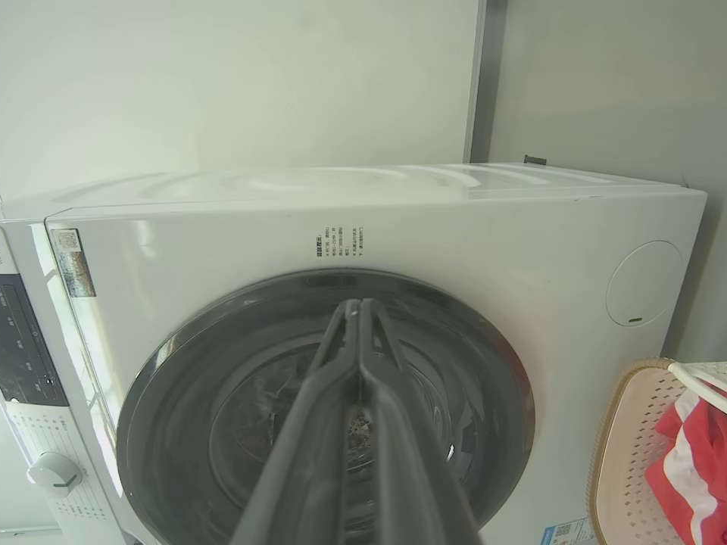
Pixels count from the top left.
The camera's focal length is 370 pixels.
The distance between the lens and the surface at column 377, row 85 is 85.5 centimeters.
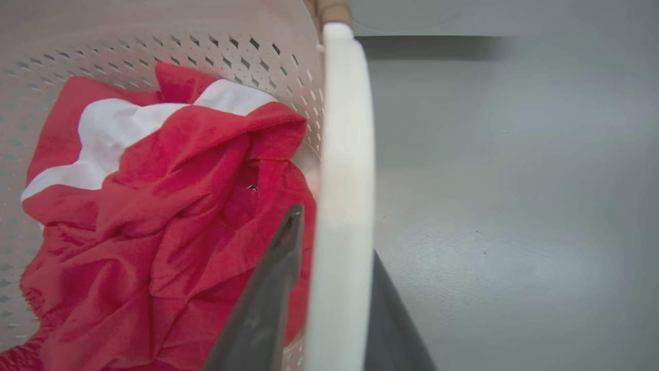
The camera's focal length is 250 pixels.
The distance between the lens and the surface at column 425, row 40 is 19.9 centimeters.
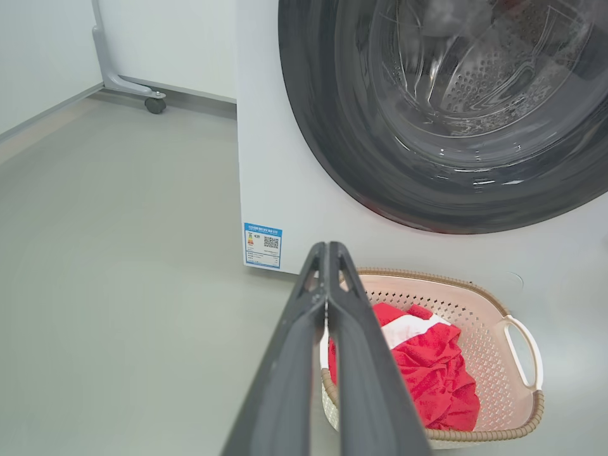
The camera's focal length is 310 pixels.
The distance between the lens and the surface at column 339, row 49 is 34.1 centimeters.
